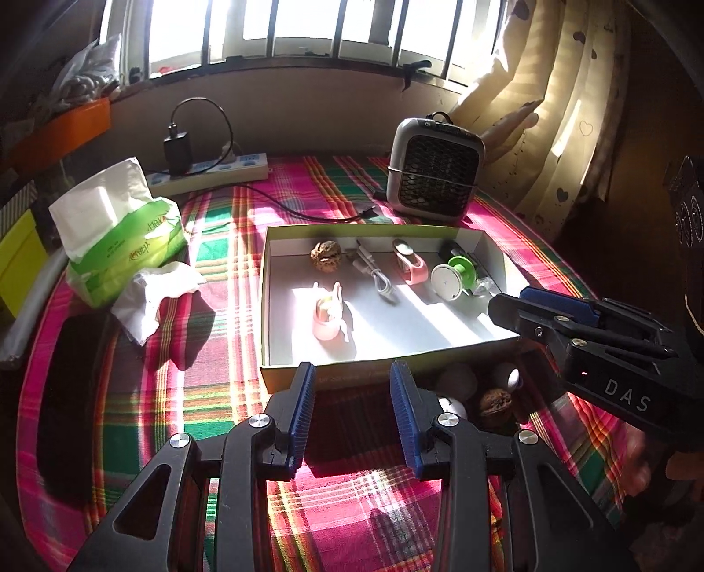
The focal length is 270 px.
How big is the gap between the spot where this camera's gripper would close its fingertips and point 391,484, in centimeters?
7.9

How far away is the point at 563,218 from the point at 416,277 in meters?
0.844

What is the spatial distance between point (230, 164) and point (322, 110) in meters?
0.247

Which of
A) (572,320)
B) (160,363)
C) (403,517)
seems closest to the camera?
(572,320)

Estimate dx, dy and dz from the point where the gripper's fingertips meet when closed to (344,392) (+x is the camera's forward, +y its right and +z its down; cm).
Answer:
(4.2, -0.4, 2.6)

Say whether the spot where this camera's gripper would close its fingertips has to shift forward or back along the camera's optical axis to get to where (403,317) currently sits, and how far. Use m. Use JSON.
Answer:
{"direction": "forward", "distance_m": 0.091}

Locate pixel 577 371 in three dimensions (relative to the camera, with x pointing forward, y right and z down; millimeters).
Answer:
(69, 80, 26)

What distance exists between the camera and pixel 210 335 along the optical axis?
0.611 feet

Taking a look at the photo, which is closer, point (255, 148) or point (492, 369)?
point (492, 369)

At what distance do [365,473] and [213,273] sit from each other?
0.210m

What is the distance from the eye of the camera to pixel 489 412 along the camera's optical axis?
150 mm

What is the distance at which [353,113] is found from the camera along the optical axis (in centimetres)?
49.3

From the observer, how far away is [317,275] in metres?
0.242

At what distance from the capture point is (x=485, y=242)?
0.278 metres

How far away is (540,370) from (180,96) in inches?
28.36

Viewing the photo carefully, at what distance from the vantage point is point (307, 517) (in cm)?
11.4

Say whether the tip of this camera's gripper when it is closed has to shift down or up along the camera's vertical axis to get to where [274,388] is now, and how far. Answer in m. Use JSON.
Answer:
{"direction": "down", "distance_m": 0.019}

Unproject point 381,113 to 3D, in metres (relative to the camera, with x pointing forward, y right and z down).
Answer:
(0.506, 0.068, -0.421)

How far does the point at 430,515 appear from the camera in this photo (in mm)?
119

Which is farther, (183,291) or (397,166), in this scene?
(397,166)

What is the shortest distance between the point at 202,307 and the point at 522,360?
283mm

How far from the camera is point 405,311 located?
227mm

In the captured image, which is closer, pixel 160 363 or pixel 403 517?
pixel 403 517

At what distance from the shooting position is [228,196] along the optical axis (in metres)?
0.340

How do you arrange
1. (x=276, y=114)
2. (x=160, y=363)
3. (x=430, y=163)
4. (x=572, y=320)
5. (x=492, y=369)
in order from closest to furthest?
(x=572, y=320) → (x=160, y=363) → (x=492, y=369) → (x=430, y=163) → (x=276, y=114)

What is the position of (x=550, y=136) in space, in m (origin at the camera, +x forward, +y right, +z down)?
(0.500, 0.556, -0.455)

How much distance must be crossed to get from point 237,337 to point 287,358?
4.3 centimetres
